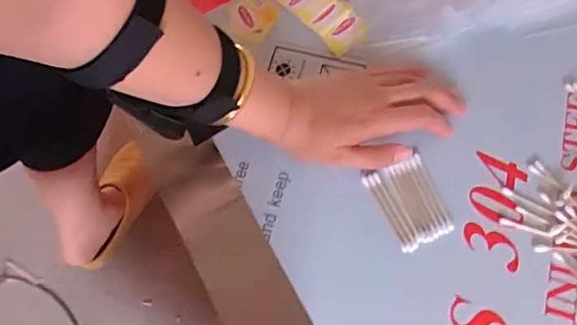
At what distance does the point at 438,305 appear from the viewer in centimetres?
47.1

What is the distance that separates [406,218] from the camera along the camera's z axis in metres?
0.44

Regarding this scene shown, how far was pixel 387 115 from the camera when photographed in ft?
1.44

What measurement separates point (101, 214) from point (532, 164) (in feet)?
2.07

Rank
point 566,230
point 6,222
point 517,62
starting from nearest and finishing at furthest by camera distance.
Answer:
point 566,230 → point 517,62 → point 6,222

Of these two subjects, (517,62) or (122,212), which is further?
(122,212)

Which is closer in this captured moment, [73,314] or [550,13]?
[550,13]

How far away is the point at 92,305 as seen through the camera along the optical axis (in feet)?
2.89

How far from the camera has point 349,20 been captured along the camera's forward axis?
0.51 metres

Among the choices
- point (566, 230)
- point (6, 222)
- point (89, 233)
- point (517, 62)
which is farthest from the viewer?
point (6, 222)

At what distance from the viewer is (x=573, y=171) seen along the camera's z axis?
0.46 metres

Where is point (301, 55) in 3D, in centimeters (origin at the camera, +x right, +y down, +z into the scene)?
(1.2, -10.3, 50.3)

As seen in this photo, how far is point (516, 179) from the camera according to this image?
45.5 cm

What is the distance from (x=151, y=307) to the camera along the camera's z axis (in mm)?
879

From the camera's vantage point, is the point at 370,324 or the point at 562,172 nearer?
the point at 562,172

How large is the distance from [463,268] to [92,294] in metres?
0.66

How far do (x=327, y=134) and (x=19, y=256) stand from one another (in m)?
0.71

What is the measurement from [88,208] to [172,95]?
506 mm

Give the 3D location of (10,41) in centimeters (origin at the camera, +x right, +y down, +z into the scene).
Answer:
(-14.9, -6.5, 27.6)

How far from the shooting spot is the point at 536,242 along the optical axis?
0.44 meters

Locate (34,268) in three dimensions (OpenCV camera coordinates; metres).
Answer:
(-0.441, 0.183, 0.907)

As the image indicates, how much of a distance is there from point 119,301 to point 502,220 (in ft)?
2.17

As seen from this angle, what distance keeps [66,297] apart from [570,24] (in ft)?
2.72
